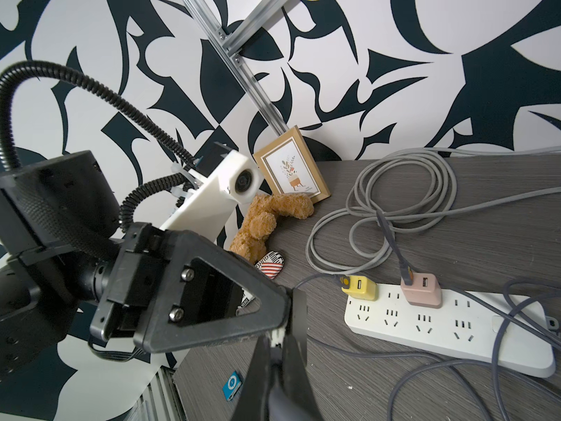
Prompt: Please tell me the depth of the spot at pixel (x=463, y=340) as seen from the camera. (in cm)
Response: 28.5

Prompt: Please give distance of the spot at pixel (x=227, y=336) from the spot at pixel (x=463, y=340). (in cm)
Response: 31.0

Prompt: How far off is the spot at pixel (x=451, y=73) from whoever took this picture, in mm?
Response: 399

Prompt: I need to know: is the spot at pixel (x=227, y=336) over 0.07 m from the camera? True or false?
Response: true

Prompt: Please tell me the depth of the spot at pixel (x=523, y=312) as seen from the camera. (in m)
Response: 0.268

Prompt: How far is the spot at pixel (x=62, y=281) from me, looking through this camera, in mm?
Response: 179

